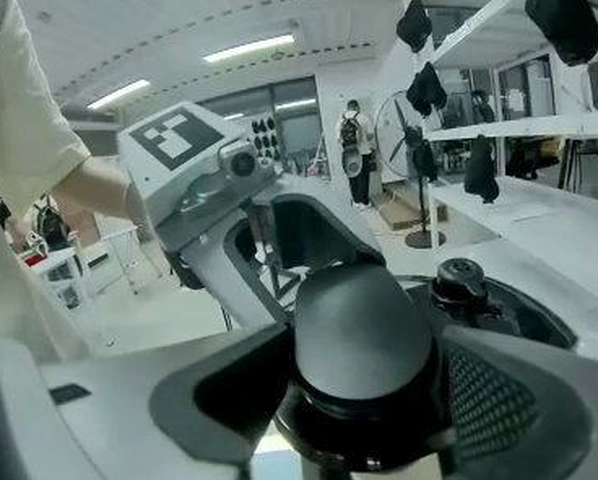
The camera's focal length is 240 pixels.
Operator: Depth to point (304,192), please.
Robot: Around 0.6 ft
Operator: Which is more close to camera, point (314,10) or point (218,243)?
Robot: Point (218,243)
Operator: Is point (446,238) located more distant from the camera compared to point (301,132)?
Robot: No
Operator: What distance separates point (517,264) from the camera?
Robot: Around 3.7 ft
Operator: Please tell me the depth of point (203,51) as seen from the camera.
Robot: Around 10.3 ft
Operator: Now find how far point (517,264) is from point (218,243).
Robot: Around 5.5 ft
